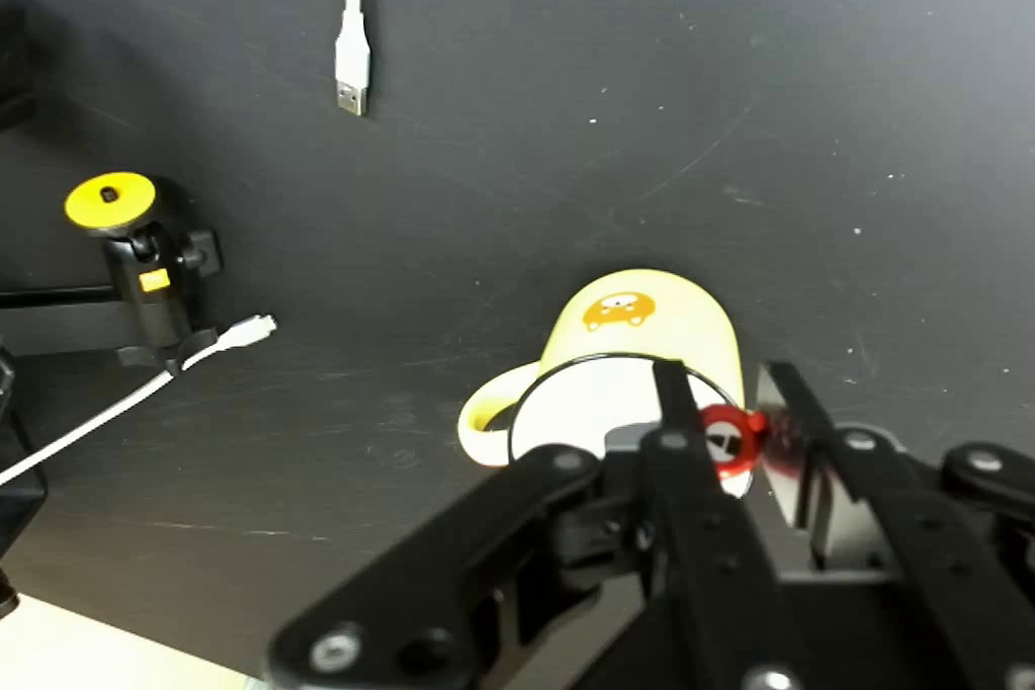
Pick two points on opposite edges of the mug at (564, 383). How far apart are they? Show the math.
Physical size ≈ 12.6 cm
Endpoints: (457, 427), (728, 318)
Apparent size = √((728 − 457)² + (427 − 318)²) = 292 px
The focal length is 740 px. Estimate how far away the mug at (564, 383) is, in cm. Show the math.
Distance = focal length × physical size / apparent size = 740 × 12.6 / 292 = 31.9 cm
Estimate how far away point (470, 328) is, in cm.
36.7
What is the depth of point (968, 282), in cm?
32.3
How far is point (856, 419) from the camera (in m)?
0.366
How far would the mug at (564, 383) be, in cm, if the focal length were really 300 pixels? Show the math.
Distance = focal length × physical size / apparent size = 300 × 12.6 / 292 = 12.9 cm
